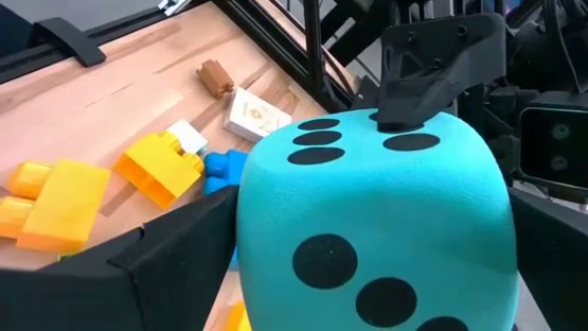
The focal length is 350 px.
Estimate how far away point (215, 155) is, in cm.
38.5
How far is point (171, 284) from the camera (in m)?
0.071
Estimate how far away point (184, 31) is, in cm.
48.6
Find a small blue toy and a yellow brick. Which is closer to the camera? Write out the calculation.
Small blue toy: pixel (225, 164), depth ≈ 38.3 cm
Yellow brick: pixel (57, 226), depth ≈ 24.9 cm
Comparison: 24.9 < 38.3
Closer: yellow brick
